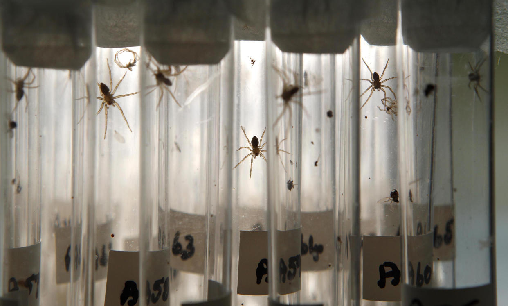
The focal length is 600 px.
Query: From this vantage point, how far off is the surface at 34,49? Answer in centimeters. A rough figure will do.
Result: 11 cm
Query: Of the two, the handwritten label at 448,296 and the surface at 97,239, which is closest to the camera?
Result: The handwritten label at 448,296
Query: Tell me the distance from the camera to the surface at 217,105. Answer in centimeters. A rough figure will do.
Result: 11 cm
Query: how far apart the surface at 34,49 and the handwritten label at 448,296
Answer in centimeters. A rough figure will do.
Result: 9 cm
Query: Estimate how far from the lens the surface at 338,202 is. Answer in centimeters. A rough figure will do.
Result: 11 cm
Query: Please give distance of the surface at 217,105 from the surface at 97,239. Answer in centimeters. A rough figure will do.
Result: 4 cm
